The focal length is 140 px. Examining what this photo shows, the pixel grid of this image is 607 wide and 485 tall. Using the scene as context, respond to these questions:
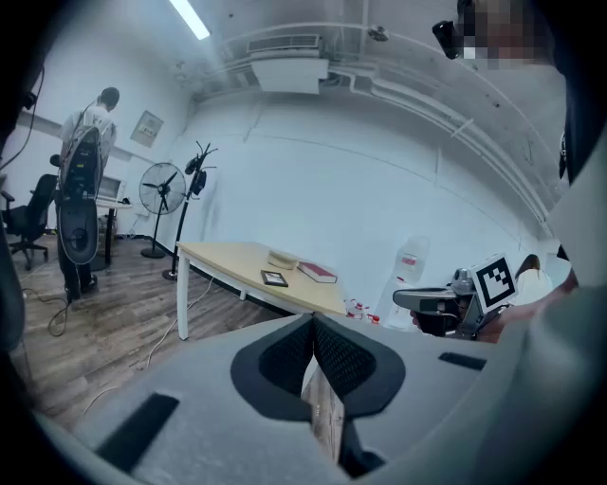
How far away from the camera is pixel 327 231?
5.030 ft

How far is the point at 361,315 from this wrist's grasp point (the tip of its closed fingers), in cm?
131.7

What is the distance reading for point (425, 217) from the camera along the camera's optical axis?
4.470 feet

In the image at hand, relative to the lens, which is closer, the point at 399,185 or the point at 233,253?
the point at 233,253

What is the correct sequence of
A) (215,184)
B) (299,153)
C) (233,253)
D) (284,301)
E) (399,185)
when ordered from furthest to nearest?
(215,184)
(299,153)
(399,185)
(233,253)
(284,301)

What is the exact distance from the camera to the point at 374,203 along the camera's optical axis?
1.455m

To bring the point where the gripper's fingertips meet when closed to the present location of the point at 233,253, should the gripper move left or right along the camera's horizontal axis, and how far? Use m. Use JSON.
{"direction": "left", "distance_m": 0.491}

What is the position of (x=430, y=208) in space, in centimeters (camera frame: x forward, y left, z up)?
(135.0, -144.6, 39.3)

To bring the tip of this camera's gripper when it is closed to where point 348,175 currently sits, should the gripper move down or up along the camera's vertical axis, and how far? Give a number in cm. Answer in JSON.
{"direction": "up", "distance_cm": 80.5}

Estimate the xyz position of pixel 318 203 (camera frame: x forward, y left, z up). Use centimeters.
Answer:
(154.7, -12.9, 43.3)

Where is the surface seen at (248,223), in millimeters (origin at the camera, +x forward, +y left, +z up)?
(1672, 702, 235)

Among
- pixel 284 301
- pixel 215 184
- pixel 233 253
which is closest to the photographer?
pixel 284 301

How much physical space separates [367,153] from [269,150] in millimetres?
1214

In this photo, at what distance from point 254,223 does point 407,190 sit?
6.019ft

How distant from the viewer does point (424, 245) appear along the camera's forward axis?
3.802 ft

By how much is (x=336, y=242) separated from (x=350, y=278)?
1.393 feet

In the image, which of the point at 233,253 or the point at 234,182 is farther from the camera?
the point at 234,182

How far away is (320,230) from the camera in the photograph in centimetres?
154.6

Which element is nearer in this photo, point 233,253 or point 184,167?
point 233,253

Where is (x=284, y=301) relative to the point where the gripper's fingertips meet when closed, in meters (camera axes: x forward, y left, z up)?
(0.461, 0.102, -0.197)

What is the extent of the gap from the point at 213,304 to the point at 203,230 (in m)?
1.066

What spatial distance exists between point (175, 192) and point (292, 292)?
97.00 inches

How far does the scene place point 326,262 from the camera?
1537 mm

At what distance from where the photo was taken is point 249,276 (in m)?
0.631

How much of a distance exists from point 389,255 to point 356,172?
99.2 cm

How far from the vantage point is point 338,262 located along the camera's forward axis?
151.9 cm

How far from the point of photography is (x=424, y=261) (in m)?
1.133
